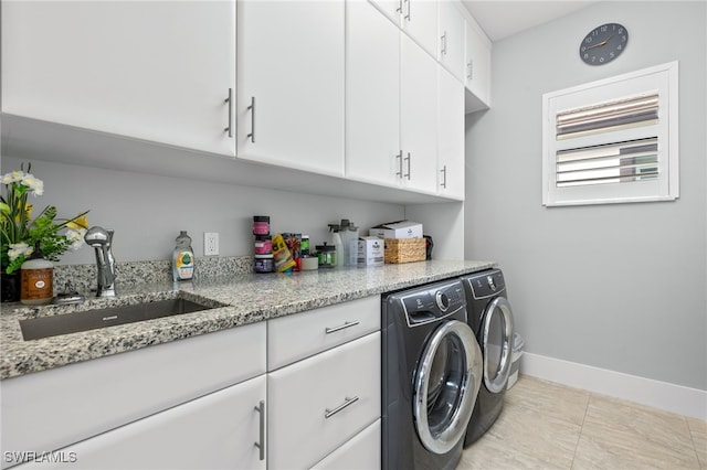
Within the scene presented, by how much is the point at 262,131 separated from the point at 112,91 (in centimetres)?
43

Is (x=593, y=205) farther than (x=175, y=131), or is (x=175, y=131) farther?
(x=593, y=205)

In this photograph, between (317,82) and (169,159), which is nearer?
(169,159)

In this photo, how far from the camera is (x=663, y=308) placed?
6.94ft

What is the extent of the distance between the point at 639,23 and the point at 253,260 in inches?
111

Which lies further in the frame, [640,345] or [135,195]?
[640,345]

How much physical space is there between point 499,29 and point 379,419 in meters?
2.87

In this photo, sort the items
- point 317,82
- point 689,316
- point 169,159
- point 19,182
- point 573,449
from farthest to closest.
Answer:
point 689,316 → point 573,449 → point 317,82 → point 169,159 → point 19,182

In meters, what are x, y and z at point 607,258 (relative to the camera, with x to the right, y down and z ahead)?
(1.73, 0.16, 2.30)

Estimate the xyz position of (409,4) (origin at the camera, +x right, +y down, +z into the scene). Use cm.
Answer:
(31, -127, 186)

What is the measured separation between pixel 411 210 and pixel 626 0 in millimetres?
1948

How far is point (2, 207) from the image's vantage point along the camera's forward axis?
87 centimetres

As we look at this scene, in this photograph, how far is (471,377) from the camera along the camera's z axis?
154 centimetres

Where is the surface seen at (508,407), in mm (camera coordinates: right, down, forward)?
(964, 1074, 2094)

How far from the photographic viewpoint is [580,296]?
2.40 m

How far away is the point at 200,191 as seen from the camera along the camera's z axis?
1487 millimetres

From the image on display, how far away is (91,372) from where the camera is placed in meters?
0.59

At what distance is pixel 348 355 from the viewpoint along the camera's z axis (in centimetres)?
107

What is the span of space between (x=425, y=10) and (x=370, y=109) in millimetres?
870

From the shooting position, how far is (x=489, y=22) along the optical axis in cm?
254

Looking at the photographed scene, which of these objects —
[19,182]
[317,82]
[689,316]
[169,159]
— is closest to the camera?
[19,182]

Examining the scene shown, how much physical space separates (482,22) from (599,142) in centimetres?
123

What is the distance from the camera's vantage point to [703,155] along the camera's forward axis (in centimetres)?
196
